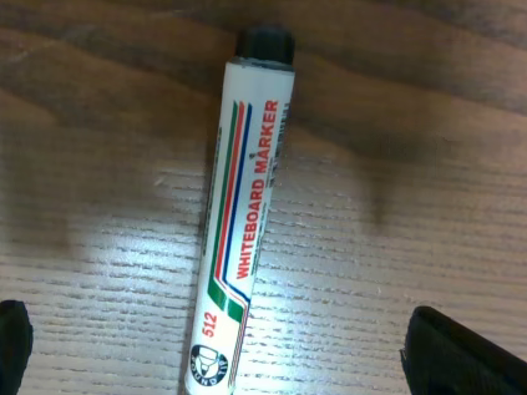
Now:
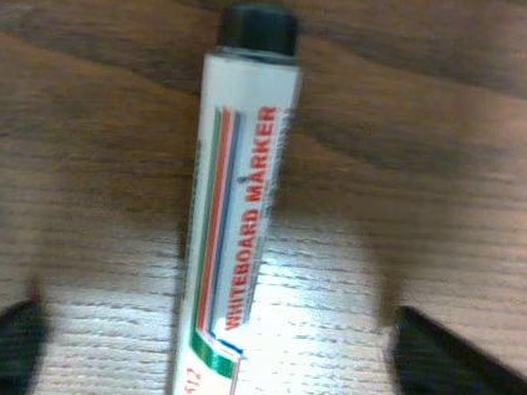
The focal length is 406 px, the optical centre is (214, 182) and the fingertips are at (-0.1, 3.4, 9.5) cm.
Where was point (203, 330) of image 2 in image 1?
[218, 277]
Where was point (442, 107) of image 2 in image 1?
[408, 107]
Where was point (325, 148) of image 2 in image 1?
[316, 139]
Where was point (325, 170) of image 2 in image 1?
[317, 156]
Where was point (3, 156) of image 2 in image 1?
[64, 141]
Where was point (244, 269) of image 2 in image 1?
[253, 228]
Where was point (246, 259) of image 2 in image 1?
[254, 220]
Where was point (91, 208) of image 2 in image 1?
[131, 184]
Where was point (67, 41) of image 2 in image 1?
[120, 53]
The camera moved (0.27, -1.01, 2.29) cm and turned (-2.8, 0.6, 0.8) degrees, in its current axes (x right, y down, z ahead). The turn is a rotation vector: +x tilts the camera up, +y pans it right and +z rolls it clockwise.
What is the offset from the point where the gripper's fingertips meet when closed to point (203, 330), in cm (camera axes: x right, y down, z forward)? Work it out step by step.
Match in image 1: (218, 277)
Lens distortion: small
With the camera's turn undone = (218, 277) rotated by (2.8, -0.6, -0.8) degrees = (215, 256)
Disparity in y = 256 − 330 = -74 px
Pixels from centre = 256 − 182 = 74 px
Depth = (focal length × move down − pixels from centre × move ahead) ÷ disparity = (406 × (-1.01) − 74 × 2.29) ÷ (-74) = (-410.06 − 169.46) ÷ (-74) = -579.52 ÷ (-74) = 7.8 cm
Right of the camera = (x − centre x) × depth ÷ focal length = (203 − 214) × 7.8 ÷ 406 = -0.2 cm
Down from the camera = (y − centre y) × depth ÷ focal length = (330 − 182) × 7.8 ÷ 406 = 2.8 cm
From the fingertips = (right, down, depth) − fingertips = (-0.2, 2.8, 7.8) − (-0.1, 3.4, 9.5) = (-0.1, -0.6, -1.7) cm
Between the fingers? maybe
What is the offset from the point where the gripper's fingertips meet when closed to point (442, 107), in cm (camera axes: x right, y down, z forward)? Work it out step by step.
Match in image 1: (408, 107)
Lens distortion: small
With the camera's turn undone = (408, 107) rotated by (2.8, -0.6, -0.8) degrees = (404, 84)
Disparity in x = 404 − 442 = -38 px
Pixels from centre = 404 − 214 = 190 px
Depth = (focal length × move right − pixels from centre × move ahead) ÷ disparity = (406 × 0.27 − 190 × 2.29) ÷ (-38) = (109.62 − 435.1) ÷ (-38) = -325.48 ÷ (-38) = 8.6 cm
Right of the camera = (x − centre x) × depth ÷ focal length = (442 − 214) × 8.6 ÷ 406 = 4.8 cm
Down from the camera = (y − centre y) × depth ÷ focal length = (107 − 182) × 8.6 ÷ 406 = -1.6 cm
From the fingertips = (right, down, depth) − fingertips = (4.8, -1.6, 8.6) − (-0.1, 3.4, 9.5) = (4.9, -5.0, -0.9) cm
Between the fingers? no
